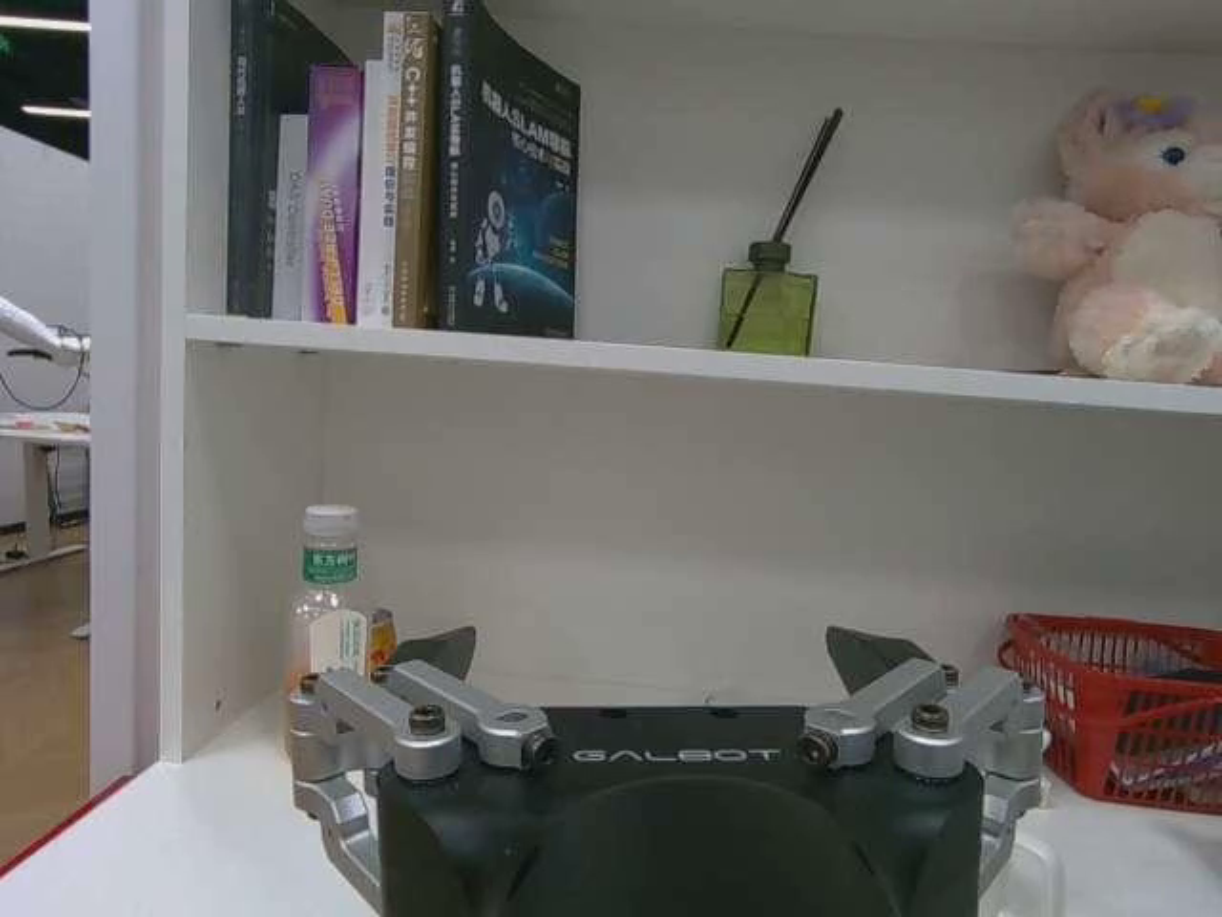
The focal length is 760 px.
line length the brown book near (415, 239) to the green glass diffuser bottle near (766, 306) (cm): 33
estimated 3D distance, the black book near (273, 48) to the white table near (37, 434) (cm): 293
